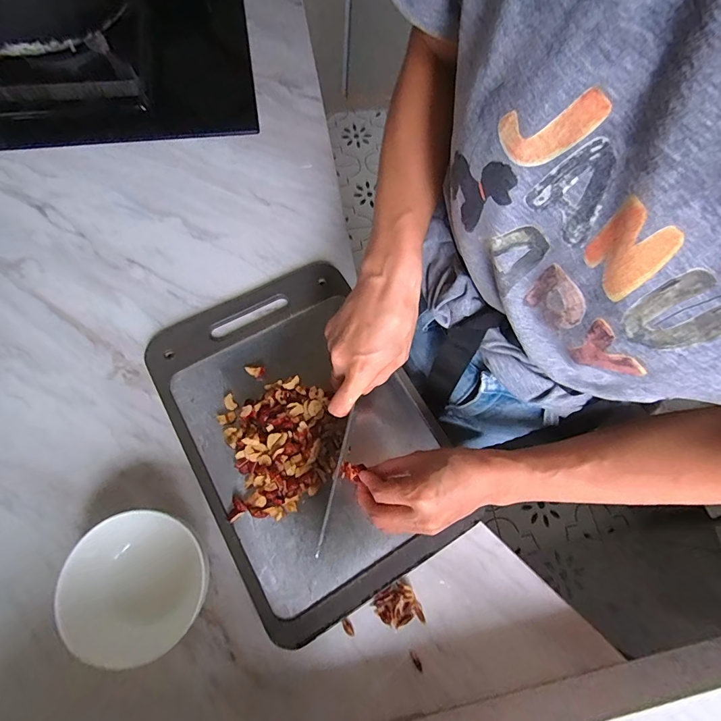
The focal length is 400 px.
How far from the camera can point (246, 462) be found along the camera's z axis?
16.30 inches

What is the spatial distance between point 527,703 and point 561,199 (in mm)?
410

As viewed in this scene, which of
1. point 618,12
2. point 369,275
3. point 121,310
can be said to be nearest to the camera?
point 618,12

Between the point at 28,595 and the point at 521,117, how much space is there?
553 millimetres

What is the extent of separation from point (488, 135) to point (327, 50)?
1.690 m

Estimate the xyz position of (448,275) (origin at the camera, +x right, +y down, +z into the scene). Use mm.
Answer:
(79, -76, 363)

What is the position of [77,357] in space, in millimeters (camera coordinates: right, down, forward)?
(-322, -3, 459)

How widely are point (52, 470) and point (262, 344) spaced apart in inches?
9.78

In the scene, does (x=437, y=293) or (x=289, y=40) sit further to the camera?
(x=289, y=40)

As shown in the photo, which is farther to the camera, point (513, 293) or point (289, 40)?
point (289, 40)

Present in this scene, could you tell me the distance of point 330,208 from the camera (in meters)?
0.554

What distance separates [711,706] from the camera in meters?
0.323

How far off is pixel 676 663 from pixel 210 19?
1230 millimetres

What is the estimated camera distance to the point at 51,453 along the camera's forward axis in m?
0.423

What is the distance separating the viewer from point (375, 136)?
5.911 ft

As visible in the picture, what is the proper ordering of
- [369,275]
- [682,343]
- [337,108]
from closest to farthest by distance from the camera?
[682,343], [369,275], [337,108]

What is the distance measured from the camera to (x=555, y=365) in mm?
309

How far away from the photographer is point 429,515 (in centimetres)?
34.1

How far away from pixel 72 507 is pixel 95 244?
0.320 metres

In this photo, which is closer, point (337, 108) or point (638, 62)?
point (638, 62)

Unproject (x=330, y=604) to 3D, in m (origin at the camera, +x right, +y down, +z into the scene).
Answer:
(-0.028, 0.230, 0.381)

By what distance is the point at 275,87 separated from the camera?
63.8 cm

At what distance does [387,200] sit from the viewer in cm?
33.9
